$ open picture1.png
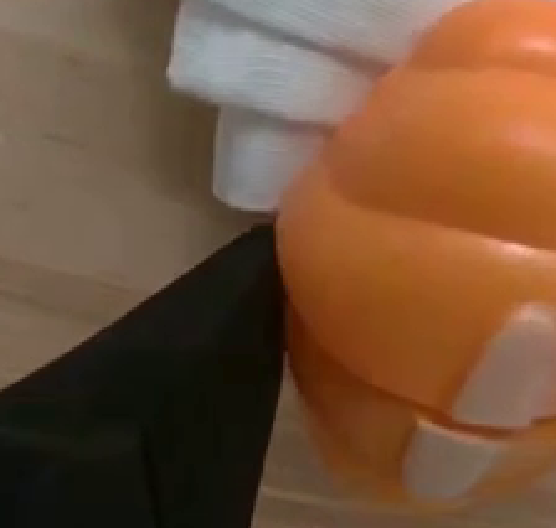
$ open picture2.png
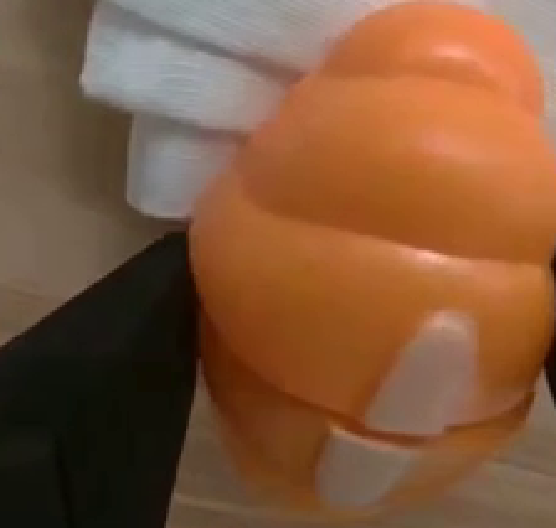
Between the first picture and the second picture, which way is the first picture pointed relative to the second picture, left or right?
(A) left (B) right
(A) left
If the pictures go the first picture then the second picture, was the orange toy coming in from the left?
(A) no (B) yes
(A) no
